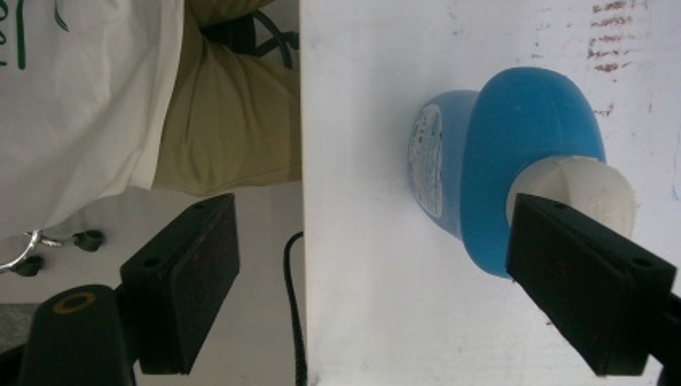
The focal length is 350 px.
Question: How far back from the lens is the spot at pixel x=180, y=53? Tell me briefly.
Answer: 37.3 centimetres, roughly.

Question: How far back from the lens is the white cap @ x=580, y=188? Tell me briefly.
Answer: 9.5 centimetres, roughly.

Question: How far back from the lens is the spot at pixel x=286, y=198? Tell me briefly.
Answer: 104.7 centimetres, roughly.

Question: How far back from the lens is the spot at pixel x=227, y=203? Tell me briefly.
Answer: 9.2 centimetres, roughly.

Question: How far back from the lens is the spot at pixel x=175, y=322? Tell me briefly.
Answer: 6.6 centimetres, roughly.

